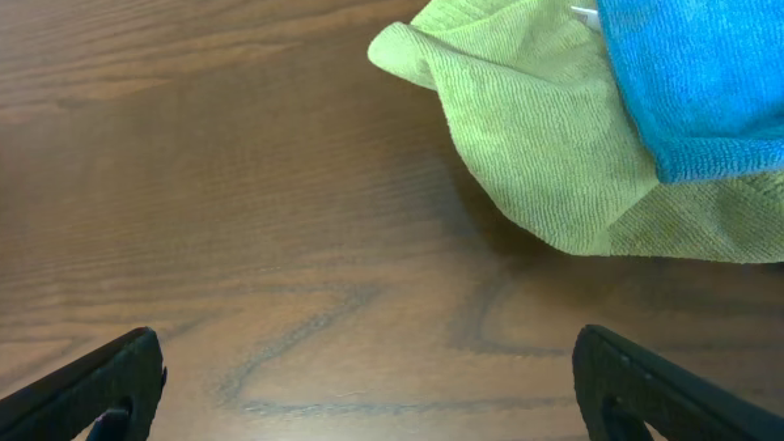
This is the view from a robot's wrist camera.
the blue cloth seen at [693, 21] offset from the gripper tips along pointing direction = 141 mm
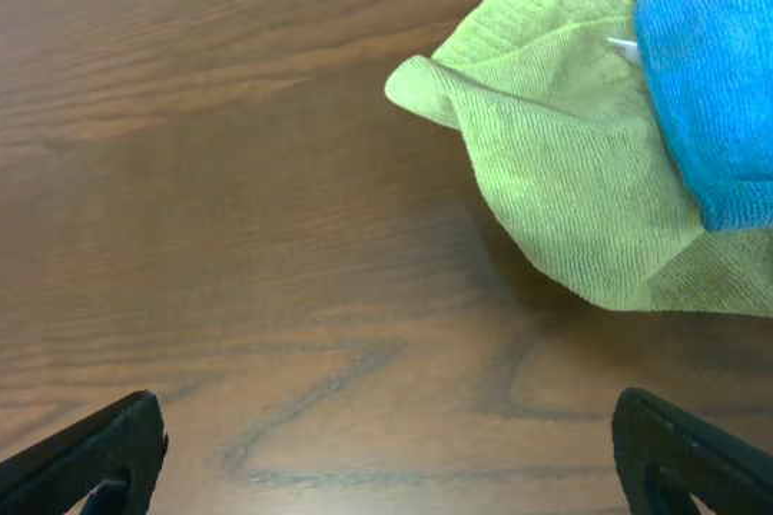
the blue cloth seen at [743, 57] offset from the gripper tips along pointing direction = 139 mm
